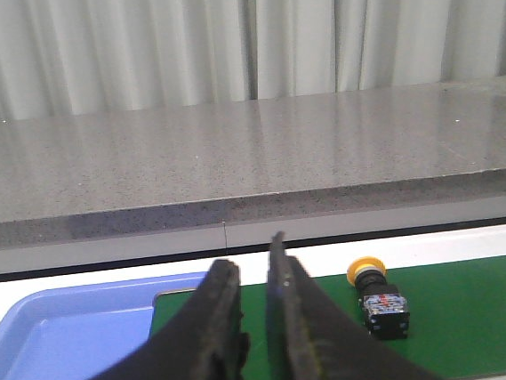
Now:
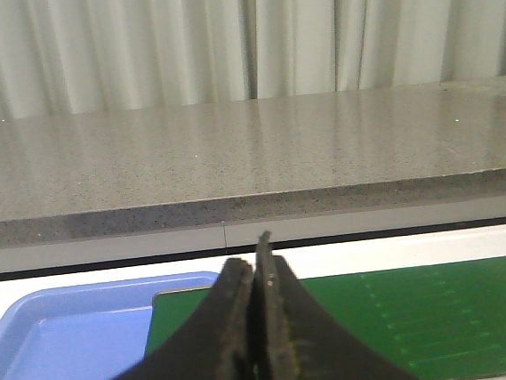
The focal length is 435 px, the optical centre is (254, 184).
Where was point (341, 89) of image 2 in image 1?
[341, 90]
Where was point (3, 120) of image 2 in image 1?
[3, 121]
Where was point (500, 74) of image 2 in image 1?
[499, 74]
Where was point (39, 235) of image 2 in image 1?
[40, 236]
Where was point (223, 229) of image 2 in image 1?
[224, 229]
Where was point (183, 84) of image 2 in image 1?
[183, 85]
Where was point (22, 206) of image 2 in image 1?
[23, 206]
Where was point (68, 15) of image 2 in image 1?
[68, 16]
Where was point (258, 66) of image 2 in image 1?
[258, 67]
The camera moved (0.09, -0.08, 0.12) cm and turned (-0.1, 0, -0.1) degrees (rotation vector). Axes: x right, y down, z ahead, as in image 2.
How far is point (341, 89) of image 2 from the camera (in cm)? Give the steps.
Match in image 1: (341, 90)
Lens distortion: small
Without the rotation = (341, 90) rotated by (0.1, 0, 0.1) degrees = (341, 89)
Shift in x = 341 - 341 = 0 px, too small to triangulate
Depth ~ 127.1 cm
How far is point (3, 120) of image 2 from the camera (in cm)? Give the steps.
Match in image 1: (3, 121)
Lens distortion: small
Without the rotation = (3, 121) rotated by (0.1, 0, 0.1) degrees = (3, 120)
Shift in x = 3 - 3 = 0 px, too small to triangulate
Depth ~ 121.0 cm
